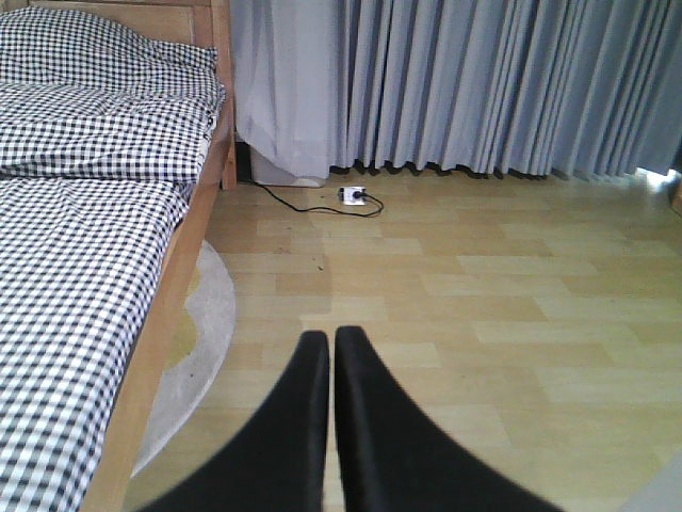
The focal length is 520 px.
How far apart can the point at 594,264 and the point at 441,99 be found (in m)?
0.970

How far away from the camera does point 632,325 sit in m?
1.661

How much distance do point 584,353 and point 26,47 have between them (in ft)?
6.423

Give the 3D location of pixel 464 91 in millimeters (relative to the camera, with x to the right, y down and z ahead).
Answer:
(604, -642, 2377)

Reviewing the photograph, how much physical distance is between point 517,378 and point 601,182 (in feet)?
5.222

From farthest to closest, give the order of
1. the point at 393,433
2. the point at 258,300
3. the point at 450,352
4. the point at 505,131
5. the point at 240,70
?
1. the point at 505,131
2. the point at 240,70
3. the point at 258,300
4. the point at 450,352
5. the point at 393,433

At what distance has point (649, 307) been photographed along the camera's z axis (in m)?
1.748

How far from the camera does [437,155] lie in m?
2.573

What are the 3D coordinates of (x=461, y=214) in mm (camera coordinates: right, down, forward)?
(563, -83, 2247)

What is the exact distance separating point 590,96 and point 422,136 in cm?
76.6

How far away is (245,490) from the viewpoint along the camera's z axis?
0.205 feet

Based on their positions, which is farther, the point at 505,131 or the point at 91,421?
the point at 505,131

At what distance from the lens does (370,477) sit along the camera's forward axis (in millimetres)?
67

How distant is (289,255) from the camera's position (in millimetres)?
1892

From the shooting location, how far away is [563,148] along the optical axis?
8.422ft

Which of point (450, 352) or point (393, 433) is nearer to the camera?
point (393, 433)

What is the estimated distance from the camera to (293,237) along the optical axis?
78.78 inches

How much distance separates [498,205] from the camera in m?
2.351

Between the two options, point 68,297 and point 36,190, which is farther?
point 36,190

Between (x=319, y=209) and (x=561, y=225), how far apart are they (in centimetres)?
101.0

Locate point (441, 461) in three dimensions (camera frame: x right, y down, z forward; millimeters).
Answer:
(15, 30, 70)

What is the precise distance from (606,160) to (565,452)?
178.9cm

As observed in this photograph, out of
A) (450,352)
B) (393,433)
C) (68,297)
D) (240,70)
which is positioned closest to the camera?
(393,433)
